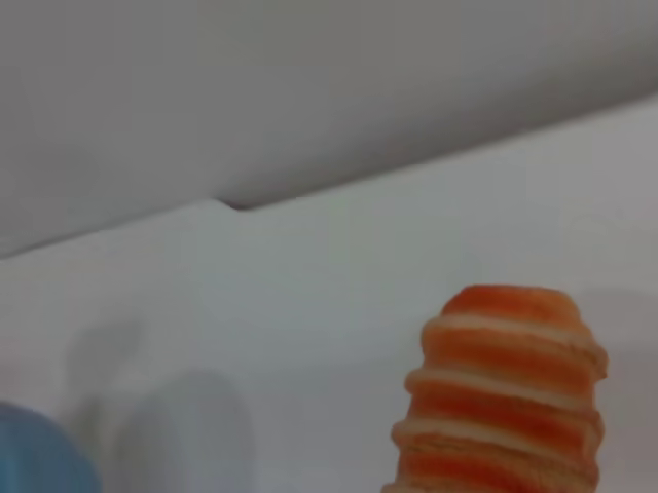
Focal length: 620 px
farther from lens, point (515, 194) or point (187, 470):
point (187, 470)
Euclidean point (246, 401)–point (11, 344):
31.9 centimetres
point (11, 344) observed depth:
56.7 centimetres
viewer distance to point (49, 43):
35.9 centimetres
